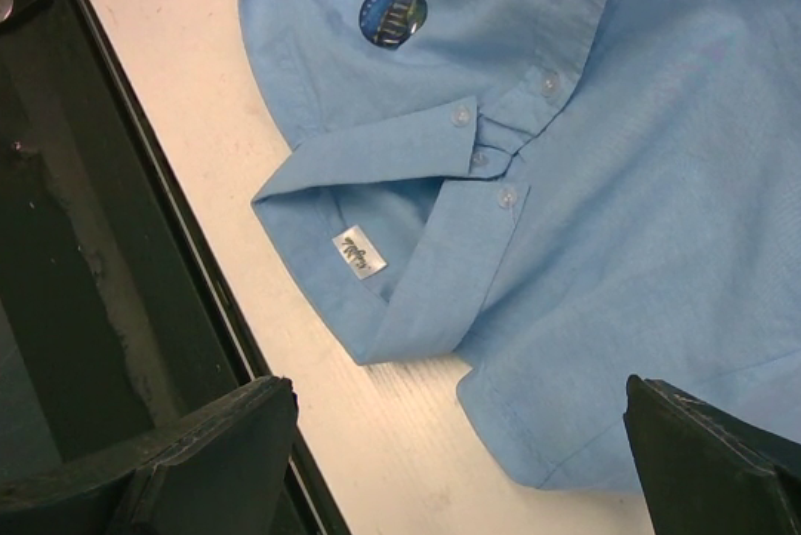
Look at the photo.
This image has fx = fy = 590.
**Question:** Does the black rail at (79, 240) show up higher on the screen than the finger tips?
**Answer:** Yes.

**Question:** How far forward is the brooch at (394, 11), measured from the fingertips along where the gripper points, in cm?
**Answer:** Roughly 27.8cm.

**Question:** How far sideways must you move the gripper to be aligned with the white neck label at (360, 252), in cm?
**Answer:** 5.6cm left.

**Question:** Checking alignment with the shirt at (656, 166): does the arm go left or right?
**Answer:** Right.

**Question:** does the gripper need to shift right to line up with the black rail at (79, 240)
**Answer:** No.

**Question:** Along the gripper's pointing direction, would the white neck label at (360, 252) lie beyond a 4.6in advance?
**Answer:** Yes.

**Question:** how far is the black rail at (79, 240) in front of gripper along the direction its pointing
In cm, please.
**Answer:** Roughly 19.7cm.

